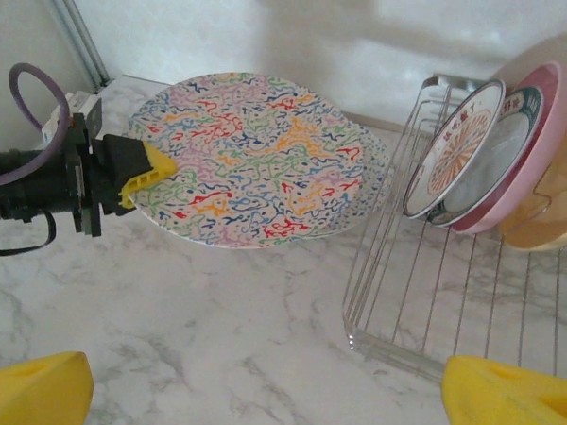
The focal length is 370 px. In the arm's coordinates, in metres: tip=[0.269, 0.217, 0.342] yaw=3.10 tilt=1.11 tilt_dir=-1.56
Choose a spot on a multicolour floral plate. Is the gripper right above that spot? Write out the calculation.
Multicolour floral plate: at (267, 156)
Spot straight below the gripper: below the picture
Offset right in the picture ≈ -0.015 m
Offset up in the picture ≈ 0.274 m
Picture right, in the arm's axes = (cos(yaw), sin(yaw)) = (cos(3.10), sin(3.10)) = (-0.999, 0.042)
Picture up, in the arm's axes = (-sin(yaw), cos(yaw)) = (-0.042, -0.999)
Move = offset right × picture right + offset up × picture up = -0.015 × (-0.999, 0.042) + 0.274 × (-0.042, -0.999) = (0.003, -0.274) m
New position = tip + move = (0.269, 0.217) + (0.003, -0.274) = (0.272, -0.057) m
Length of the move = √(0.003² + (-0.274)²) = 0.274 m
Lined up (within 0.02 m)? 0.274 ≥ 0.02, so no
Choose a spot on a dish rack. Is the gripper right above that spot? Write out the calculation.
Dish rack: at (433, 293)
Spot straight below the gripper: below the picture
Offset right in the picture ≈ 0.169 m
Offset up in the picture ≈ 0.192 m
Picture right, in the arm's axes = (cos(yaw), sin(yaw)) = (cos(3.10), sin(3.10)) = (-0.999, 0.042)
Picture up, in the arm's axes = (-sin(yaw), cos(yaw)) = (-0.042, -0.999)
Move = offset right × picture right + offset up × picture up = 0.169 × (-0.999, 0.042) + 0.192 × (-0.042, -0.999) = (-0.177, -0.185) m
New position = tip + move = (0.269, 0.217) + (-0.177, -0.185) = (0.092, 0.032) m
Length of the move = √((-0.177)² + (-0.185)²) = 0.256 m
Lined up (within 0.02 m)? 0.256 ≥ 0.02, so no
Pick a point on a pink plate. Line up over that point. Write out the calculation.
Pink plate: at (524, 177)
Spot straight below the gripper: below the picture
Offset right in the picture ≈ 0.218 m
Offset up in the picture ≈ 0.219 m
Picture right, in the arm's axes = (cos(yaw), sin(yaw)) = (cos(3.10), sin(3.10)) = (-0.999, 0.042)
Picture up, in the arm's axes = (-sin(yaw), cos(yaw)) = (-0.042, -0.999)
Move = offset right × picture right + offset up × picture up = 0.218 × (-0.999, 0.042) + 0.219 × (-0.042, -0.999) = (-0.227, -0.210) m
New position = tip + move = (0.269, 0.217) + (-0.227, -0.210) = (0.042, 0.007) m
Length of the move = √((-0.227)² + (-0.210)²) = 0.309 m
Already lined up (within 0.02 m)? 0.309 ≥ 0.02, so no
